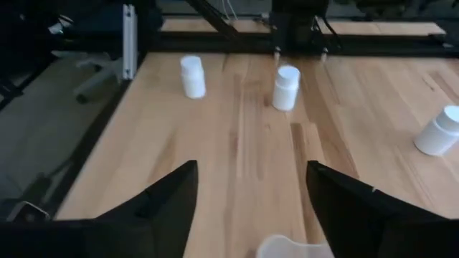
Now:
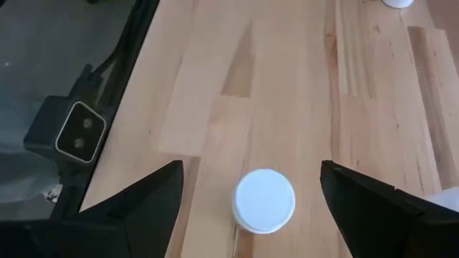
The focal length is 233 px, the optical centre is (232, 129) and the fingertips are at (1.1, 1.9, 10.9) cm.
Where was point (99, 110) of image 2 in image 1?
[44, 205]
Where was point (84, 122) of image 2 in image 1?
[28, 216]
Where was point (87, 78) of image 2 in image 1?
[41, 181]
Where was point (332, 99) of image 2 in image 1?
[229, 182]
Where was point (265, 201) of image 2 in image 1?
out of view
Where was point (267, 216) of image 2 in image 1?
out of view
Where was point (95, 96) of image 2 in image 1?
[43, 195]
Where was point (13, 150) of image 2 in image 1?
out of view
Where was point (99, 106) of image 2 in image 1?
[46, 202]
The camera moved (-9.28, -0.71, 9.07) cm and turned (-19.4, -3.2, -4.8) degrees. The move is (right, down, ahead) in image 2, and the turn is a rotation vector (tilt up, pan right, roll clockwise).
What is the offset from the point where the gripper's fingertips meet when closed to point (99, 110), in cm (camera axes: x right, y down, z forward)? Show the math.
Match in image 1: (44, 205)
Lens distortion: small
Without the rotation = (44, 205) rotated by (19.4, 3.2, 4.8) degrees = (69, 108)
Shift in x = 69 - 99 = -30 px
Pixels from centre = 69 - 232 = -163 px
Depth = (focal length × move right - pixels from centre × move ahead) / shift = (233 × (-9.28) - (-163) × 9.07) / (-30) = (-2162.24 - (-1478.41)) / (-30) = -683.83 / (-30) = 22.8 cm
Right of the camera ≈ -13.3 cm
Down from the camera ≈ -2.0 cm
Offset = (right, down, depth) - fingertips = (-13.3, -2.0, 22.8) - (1.1, 1.9, 10.9) = (-14.4, -3.9, 11.9) cm
Would the fingertips close on that exact spot? no
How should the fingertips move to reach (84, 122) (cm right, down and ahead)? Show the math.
Match in image 1: (28, 216)
Lens distortion: small, but the point shifts too little to triangulate reliably
Depth ≈ 19.1 cm
Right of the camera ≈ -12.3 cm
Down from the camera ≈ -0.6 cm
Offset = (right, down, depth) - fingertips = (-12.3, -0.6, 19.1) - (1.1, 1.9, 10.9) = (-13.4, -2.5, 8.2) cm
Would the fingertips close on that exact spot? no
